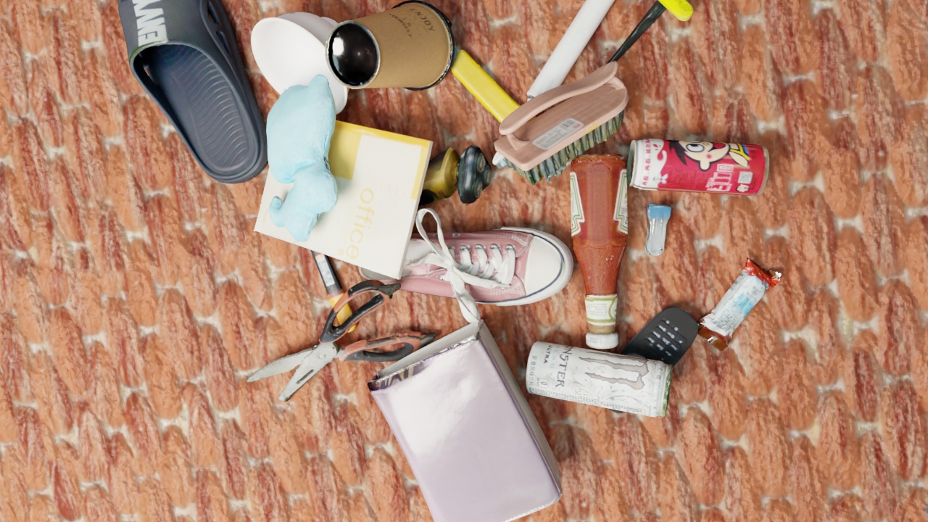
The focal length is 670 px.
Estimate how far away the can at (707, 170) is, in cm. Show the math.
Edge pixels: (627, 161), (769, 170)
True size across the view ≈ 14.8 cm
Apparent size = √((769 - 627)² + (170 - 161)²) = 142 px
Depth = focal length · true size / apparent size = 670 · 14.8 / 142 = 69.8 cm
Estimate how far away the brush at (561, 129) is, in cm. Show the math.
Edge pixels: (497, 155), (624, 84)
True size across the view ≈ 14.6 cm
Apparent size = √((624 - 497)² + (155 - 84)²) = 145 px
Depth = focal length · true size / apparent size = 670 · 14.6 / 145 = 67.5 cm
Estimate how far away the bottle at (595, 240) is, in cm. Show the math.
Edge pixels: (598, 155), (598, 349)
True size across the view ≈ 20.8 cm
Apparent size = 349 - 155 = 194 px
Depth = focal length · true size / apparent size = 670 · 20.8 / 194 = 71.8 cm
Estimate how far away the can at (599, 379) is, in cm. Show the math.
Edge pixels: (527, 363), (670, 390)
True size across the view ≈ 15.4 cm
Apparent size = √((670 - 527)² + (390 - 363)²) = 146 px
Depth = focal length · true size / apparent size = 670 · 15.4 / 146 = 70.7 cm
